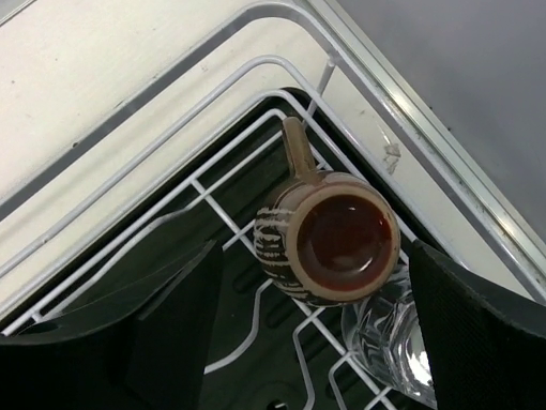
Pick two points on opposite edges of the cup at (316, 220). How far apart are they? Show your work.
Actual size ≈ 5.0 cm
Opposite edges: (268, 274), (356, 177)
Apparent size = √((356 − 268)² + (274 − 177)²) = 131 px
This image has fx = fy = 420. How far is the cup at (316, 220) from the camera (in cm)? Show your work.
Depth = focal length × actual size / apparent size = 420 × 5.0 / 131 = 16.0 cm
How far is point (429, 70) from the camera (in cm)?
30.3
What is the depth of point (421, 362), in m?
0.169
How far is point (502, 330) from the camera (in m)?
0.072
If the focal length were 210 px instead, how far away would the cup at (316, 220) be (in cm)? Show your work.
Depth = focal length × actual size / apparent size = 210 × 5.0 / 131 = 8.0 cm
